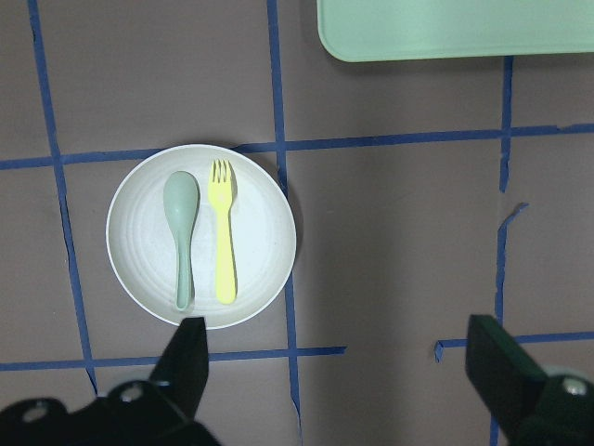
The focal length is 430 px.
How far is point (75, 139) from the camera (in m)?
0.459
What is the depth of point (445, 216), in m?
0.478
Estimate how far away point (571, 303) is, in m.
0.501
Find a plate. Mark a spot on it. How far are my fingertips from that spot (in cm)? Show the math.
Where the fingertips would meet: at (335, 326), depth: about 15.9 cm
Plate: at (260, 232), depth: about 48.0 cm
Ahead = object depth - fingertip depth = 48.0 - 15.9 = 32.1 cm
Right of the fingertips: about -6.0 cm
Down from the fingertips: about -2.6 cm
Distance = sqrt(ahead^2 + right^2 + down^2) = sqrt(32.1^2 + (-6.0)^2 + (-2.6)^2) = 32.8 cm
